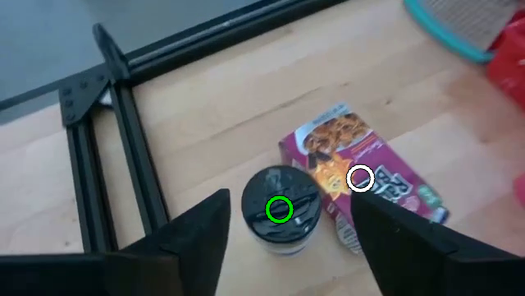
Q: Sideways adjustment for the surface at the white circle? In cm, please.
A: right 6.8
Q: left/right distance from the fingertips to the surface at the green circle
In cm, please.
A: left 0.1
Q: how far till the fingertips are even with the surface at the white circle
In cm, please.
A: 10.1
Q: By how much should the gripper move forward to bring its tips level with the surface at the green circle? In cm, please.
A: 4.1
